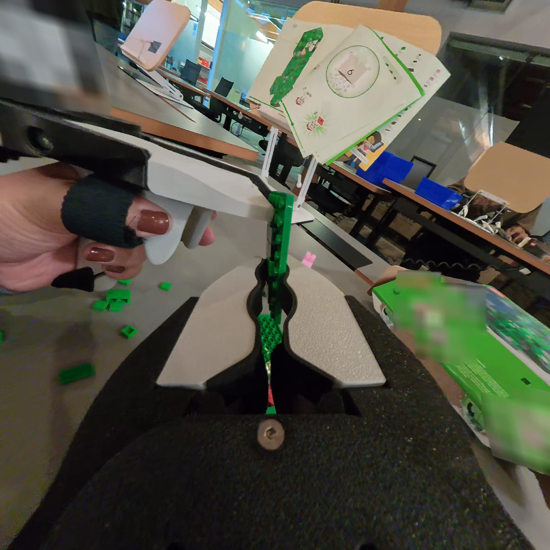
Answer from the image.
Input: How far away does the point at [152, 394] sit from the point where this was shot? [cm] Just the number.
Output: 6.1
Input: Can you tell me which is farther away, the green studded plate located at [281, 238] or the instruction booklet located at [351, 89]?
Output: instruction booklet
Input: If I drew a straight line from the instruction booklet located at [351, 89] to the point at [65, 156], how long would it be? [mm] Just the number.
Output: 448
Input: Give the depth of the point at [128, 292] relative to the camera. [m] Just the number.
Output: 0.199
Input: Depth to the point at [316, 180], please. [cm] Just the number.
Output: 280.1
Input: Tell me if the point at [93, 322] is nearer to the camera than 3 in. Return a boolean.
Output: false
